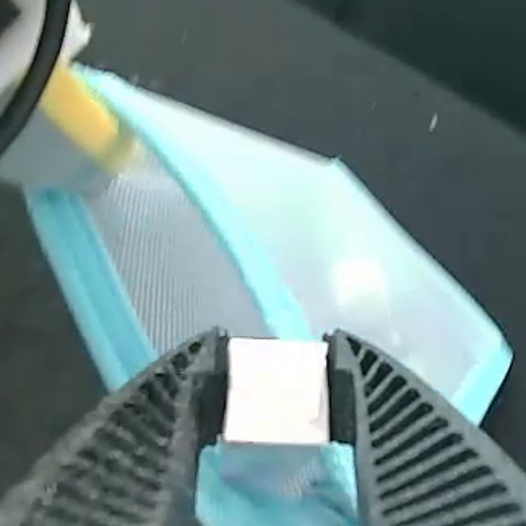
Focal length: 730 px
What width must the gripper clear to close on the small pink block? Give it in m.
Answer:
0.017 meters
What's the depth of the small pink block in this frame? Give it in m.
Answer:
0.124 meters
